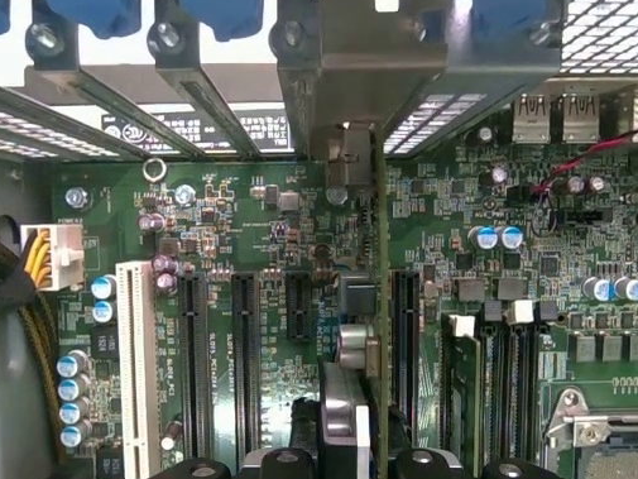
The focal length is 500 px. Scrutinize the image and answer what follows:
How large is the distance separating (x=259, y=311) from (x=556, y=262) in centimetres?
11.7

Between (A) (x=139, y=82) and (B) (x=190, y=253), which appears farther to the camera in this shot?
(B) (x=190, y=253)

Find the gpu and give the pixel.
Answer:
[375, 331]

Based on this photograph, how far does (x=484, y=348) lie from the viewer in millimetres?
191

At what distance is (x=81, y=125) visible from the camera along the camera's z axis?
13.1 cm

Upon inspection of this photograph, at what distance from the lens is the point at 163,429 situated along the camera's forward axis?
0.623ft

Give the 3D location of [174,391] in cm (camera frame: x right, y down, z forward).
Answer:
(-5.6, 5.9, 19.1)

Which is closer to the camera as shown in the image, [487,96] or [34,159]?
[487,96]

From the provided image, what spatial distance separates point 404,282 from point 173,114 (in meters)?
0.10

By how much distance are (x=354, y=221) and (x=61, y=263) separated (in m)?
0.11

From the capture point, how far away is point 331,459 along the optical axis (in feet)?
0.34

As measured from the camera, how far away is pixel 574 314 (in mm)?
194

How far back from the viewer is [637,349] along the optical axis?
0.613 ft

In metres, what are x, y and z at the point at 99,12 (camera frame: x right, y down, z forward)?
(-0.032, -0.034, 0.074)

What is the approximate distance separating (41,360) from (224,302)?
0.07 metres

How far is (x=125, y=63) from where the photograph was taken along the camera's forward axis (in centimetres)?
8.7

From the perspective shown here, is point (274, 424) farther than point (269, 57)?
Yes

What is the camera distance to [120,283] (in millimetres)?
179
